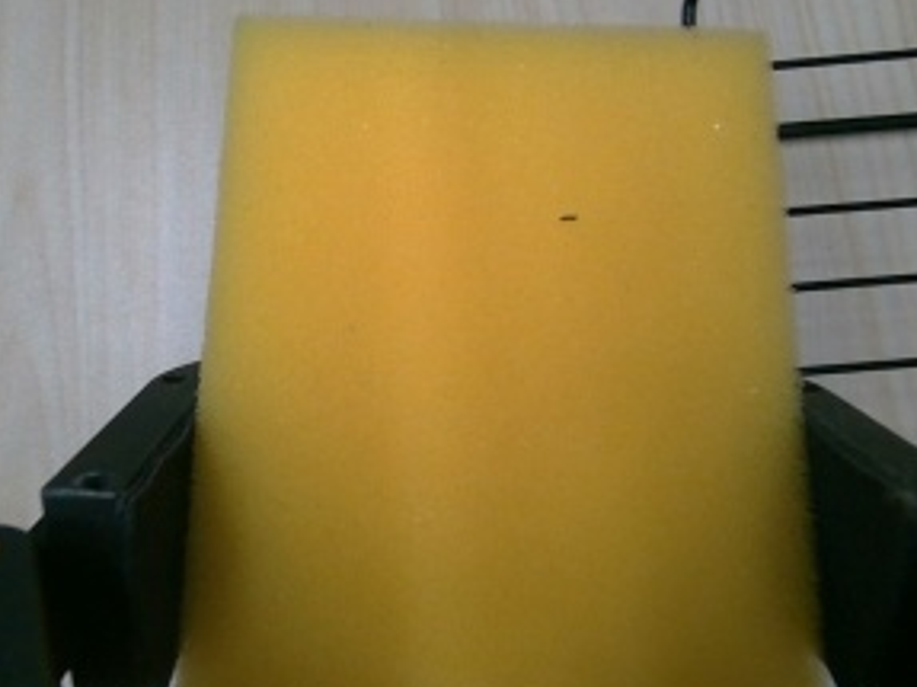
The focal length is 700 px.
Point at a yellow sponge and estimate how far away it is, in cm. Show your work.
Pixel: (500, 548)
Edge pixels: (206, 377), (790, 377)
Apparent size = 790 - 206 = 584 px
Actual size ≈ 6.5 cm
Distance = focal length * actual size / apparent size = 700 * 6.5 / 584 = 7.8 cm
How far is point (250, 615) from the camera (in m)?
0.073
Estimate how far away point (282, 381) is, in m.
0.077
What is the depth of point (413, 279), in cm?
7.8
